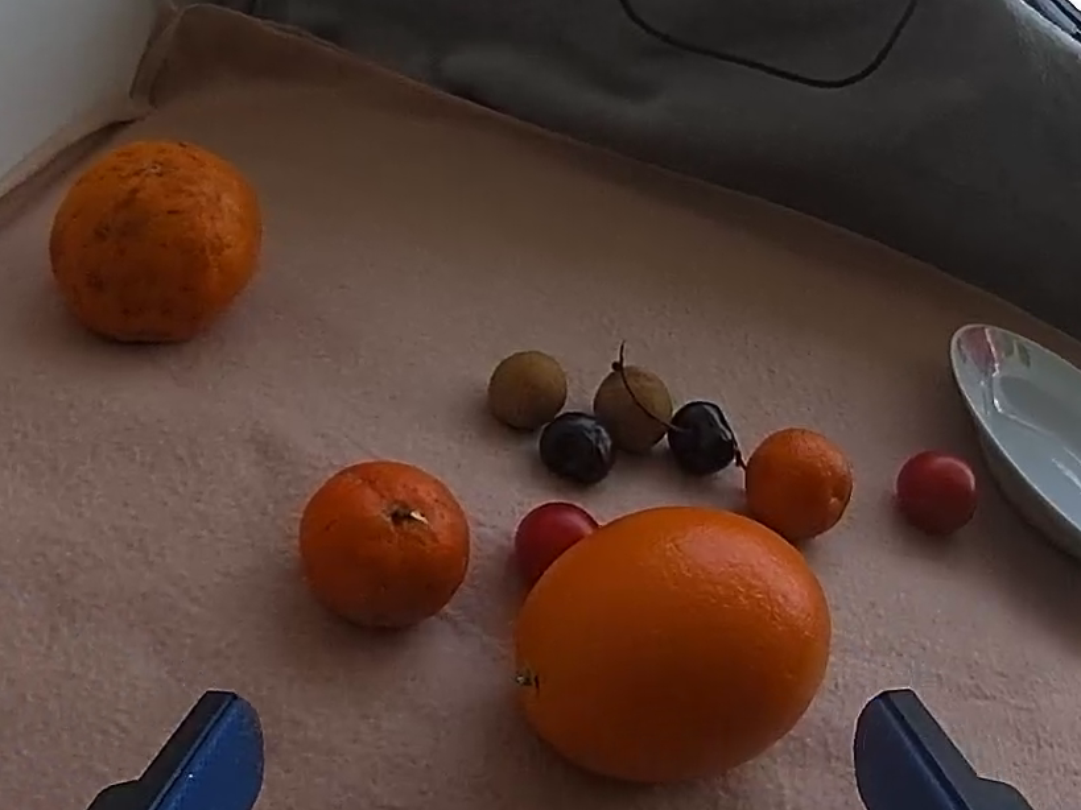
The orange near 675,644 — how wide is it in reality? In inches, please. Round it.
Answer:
3
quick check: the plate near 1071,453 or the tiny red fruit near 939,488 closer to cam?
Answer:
tiny red fruit
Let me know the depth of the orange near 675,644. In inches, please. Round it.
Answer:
6
